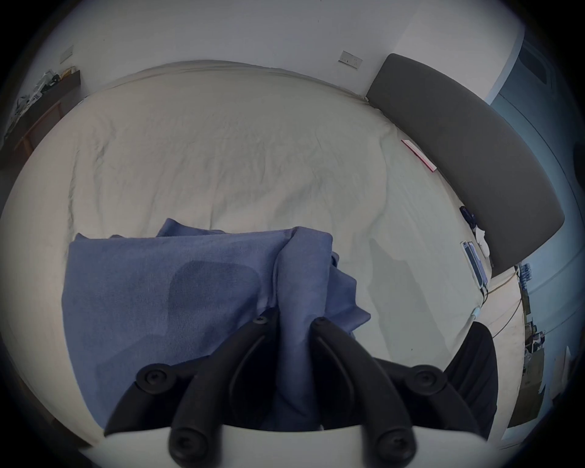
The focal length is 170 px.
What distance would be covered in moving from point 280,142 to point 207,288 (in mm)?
263

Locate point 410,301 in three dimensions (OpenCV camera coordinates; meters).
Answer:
(0.166, 0.094, 0.194)

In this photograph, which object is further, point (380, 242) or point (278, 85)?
point (278, 85)

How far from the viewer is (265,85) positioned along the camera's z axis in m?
0.476

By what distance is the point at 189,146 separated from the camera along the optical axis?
0.700ft

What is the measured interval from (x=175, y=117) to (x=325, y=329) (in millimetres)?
418

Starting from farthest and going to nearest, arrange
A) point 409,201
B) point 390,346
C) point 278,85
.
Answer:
1. point 278,85
2. point 409,201
3. point 390,346

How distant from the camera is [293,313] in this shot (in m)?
0.097

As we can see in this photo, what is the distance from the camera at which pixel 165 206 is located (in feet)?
0.518

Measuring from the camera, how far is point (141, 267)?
3.99 inches

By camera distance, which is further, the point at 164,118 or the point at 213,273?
the point at 164,118

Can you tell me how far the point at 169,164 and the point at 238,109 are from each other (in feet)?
0.751

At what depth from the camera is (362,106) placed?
748 mm

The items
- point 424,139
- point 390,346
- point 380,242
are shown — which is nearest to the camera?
point 390,346

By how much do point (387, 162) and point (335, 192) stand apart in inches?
10.33

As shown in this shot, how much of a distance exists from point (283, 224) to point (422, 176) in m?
0.563

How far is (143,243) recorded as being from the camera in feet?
0.361

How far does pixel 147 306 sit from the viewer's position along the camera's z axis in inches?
3.77

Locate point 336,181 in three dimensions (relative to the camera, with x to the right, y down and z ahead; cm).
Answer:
(7.0, -8.5, 26.5)

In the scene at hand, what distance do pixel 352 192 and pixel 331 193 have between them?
46 mm

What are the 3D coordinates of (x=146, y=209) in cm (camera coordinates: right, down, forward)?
(-16.4, -2.8, 14.8)

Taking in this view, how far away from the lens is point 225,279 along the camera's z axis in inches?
4.77

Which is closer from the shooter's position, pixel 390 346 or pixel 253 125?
pixel 390 346
